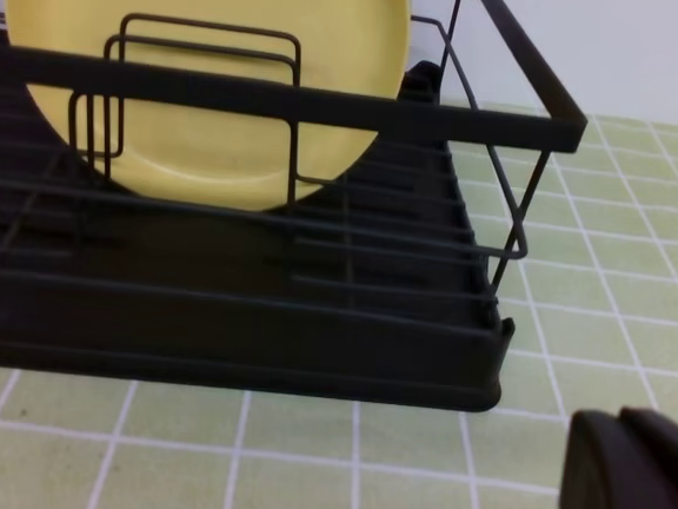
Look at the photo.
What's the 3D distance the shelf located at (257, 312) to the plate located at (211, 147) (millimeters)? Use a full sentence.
The segment joining the shelf located at (257, 312) and the plate located at (211, 147) has a length of 136 millimeters.
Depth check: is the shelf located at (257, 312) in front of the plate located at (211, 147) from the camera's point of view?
Yes.
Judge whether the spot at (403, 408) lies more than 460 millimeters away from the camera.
No.
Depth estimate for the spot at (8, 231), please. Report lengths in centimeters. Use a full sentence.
The spot at (8, 231) is at a depth of 38.6 centimeters.
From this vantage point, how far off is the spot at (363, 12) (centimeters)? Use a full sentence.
Relative to the camera, the spot at (363, 12) sits at a depth of 42.2 centimeters.
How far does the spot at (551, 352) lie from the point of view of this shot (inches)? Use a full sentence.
From the viewpoint of this photo, the spot at (551, 352) is 16.6 inches away.
